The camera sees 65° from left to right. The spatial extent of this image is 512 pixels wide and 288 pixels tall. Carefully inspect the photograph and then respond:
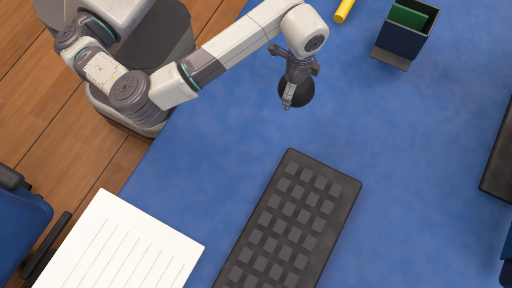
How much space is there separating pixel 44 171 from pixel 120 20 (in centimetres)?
118.4

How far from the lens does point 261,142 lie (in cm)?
116.0

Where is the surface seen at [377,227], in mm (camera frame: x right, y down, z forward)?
(321, 221, 1065)

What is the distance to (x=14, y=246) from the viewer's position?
1.194 meters

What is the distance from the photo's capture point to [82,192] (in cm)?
188.6

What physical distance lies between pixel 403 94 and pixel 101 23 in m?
0.877

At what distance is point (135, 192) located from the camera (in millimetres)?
1116

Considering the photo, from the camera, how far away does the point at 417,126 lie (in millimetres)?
1165

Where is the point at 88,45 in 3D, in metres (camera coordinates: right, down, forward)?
(-0.419, -0.247, 1.008)

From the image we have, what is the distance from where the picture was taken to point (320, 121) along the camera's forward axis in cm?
117.9

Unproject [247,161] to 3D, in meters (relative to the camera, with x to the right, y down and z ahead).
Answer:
(-0.024, 0.050, 1.140)

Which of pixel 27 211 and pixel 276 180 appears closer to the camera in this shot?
pixel 276 180

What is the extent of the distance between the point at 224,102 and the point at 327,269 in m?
0.555

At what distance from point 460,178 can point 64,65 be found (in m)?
1.954

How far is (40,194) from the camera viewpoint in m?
1.887

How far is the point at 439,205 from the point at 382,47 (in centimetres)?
47.6

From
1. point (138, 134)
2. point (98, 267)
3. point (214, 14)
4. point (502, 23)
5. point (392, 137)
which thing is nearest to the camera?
point (98, 267)

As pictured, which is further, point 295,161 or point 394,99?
point 394,99

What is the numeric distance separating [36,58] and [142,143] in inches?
31.28

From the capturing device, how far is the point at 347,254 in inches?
41.04

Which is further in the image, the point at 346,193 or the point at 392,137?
the point at 392,137

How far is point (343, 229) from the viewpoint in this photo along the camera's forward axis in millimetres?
1065

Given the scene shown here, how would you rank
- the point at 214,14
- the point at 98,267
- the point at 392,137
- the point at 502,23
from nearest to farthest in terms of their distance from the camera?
the point at 98,267 < the point at 392,137 < the point at 502,23 < the point at 214,14
